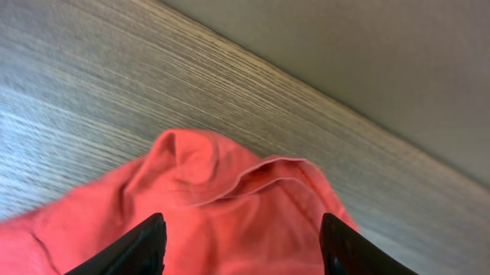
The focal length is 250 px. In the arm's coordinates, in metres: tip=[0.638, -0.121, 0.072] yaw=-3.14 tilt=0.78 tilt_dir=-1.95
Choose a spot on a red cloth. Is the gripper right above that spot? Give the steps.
Red cloth: at (242, 203)
Spot straight below the gripper: (205, 216)
Offset right in the image ≈ 0.025 m
Offset up in the image ≈ 0.008 m
Image right, in the arm's axes = (cos(yaw), sin(yaw)) = (cos(-3.14), sin(-3.14)) = (-1.000, -0.002)
Image up, in the arm's axes = (-sin(yaw), cos(yaw)) = (0.002, -1.000)
Move = offset right × image right + offset up × image up = 0.025 × (-1.000, -0.002) + 0.008 × (0.002, -1.000) = (-0.025, -0.008) m
Goal = tip + move = (0.638, -0.121) + (-0.025, -0.008) = (0.613, -0.129) m
Length of the move = √((-0.025)² + (-0.008)²) = 0.026 m
Lined up (within 0.02 m)? 0.026 ≥ 0.02, so no
